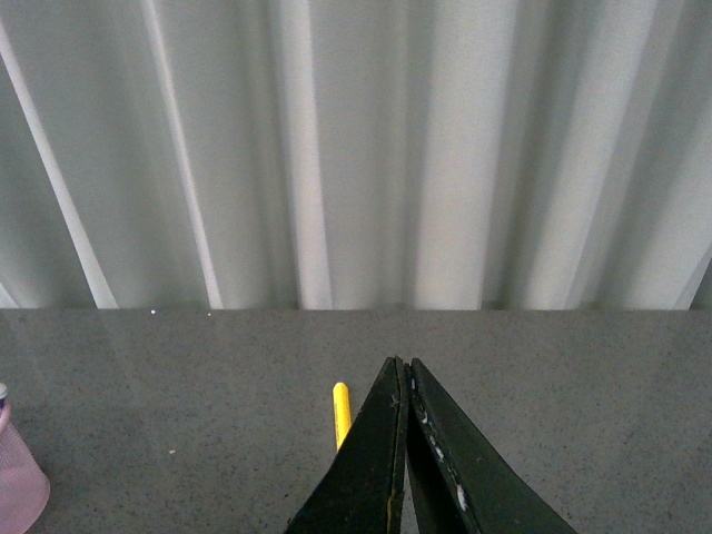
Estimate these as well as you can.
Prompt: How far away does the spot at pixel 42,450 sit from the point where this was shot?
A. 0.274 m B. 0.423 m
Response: B. 0.423 m

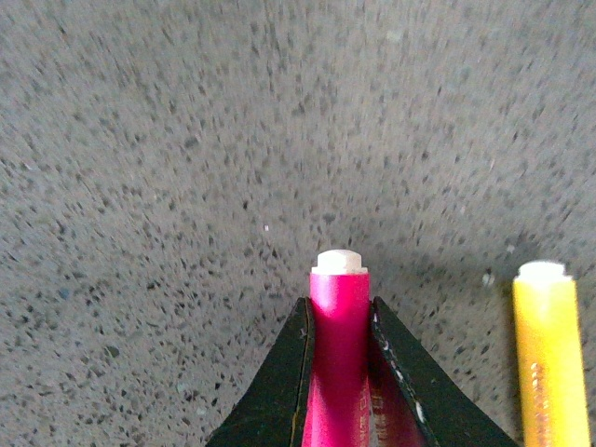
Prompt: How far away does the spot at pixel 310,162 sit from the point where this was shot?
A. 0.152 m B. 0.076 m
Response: A. 0.152 m

